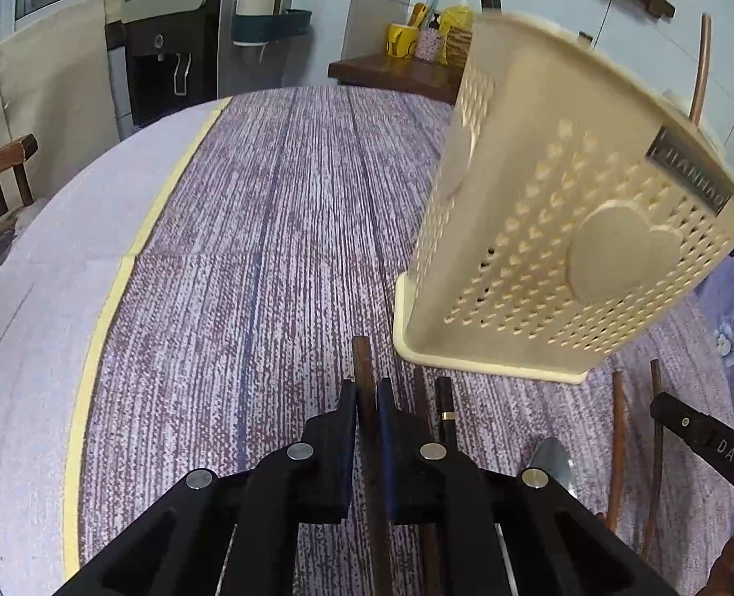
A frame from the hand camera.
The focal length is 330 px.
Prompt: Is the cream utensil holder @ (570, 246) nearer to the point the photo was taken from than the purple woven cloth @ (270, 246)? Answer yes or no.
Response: yes

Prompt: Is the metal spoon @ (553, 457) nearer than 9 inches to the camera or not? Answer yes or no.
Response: yes

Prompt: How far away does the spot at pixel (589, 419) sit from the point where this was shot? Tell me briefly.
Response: The depth of the spot at pixel (589, 419) is 6.3 inches.

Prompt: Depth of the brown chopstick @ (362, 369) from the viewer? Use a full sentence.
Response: Relative to the camera, the brown chopstick @ (362, 369) sits at a depth of 6.2 inches.

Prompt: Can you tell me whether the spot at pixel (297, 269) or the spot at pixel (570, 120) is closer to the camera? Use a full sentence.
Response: Of the spot at pixel (297, 269) and the spot at pixel (570, 120), the camera is closer to the spot at pixel (570, 120).

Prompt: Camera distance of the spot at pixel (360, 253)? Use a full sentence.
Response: The range from the camera to the spot at pixel (360, 253) is 8.3 inches.

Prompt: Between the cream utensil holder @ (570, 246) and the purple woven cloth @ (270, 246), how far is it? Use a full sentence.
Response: The distance separating the purple woven cloth @ (270, 246) and the cream utensil holder @ (570, 246) is roughly 6.6 inches.

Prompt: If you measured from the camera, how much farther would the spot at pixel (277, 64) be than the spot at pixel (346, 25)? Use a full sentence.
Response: Relative to the camera, the spot at pixel (277, 64) is deeper than the spot at pixel (346, 25) by 3.4 inches.

